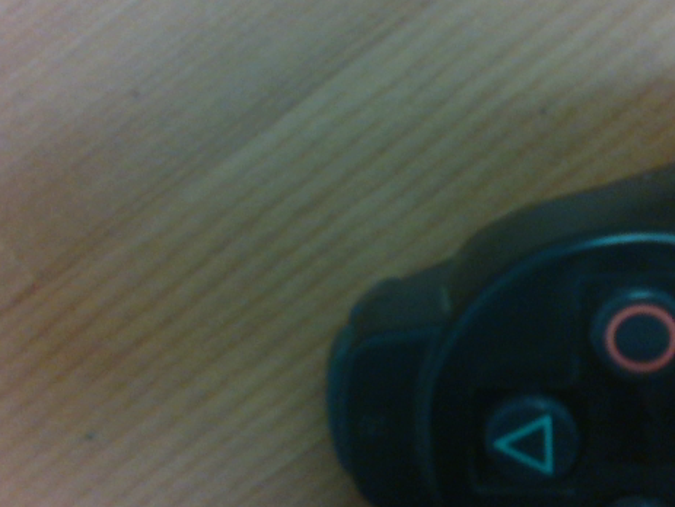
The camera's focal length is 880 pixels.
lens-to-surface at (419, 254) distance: 17.2 cm
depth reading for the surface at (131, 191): 17.1 cm
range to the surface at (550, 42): 16.3 cm
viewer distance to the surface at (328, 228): 17.1 cm
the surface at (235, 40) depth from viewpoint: 16.5 cm
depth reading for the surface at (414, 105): 16.6 cm
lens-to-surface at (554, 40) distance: 16.3 cm
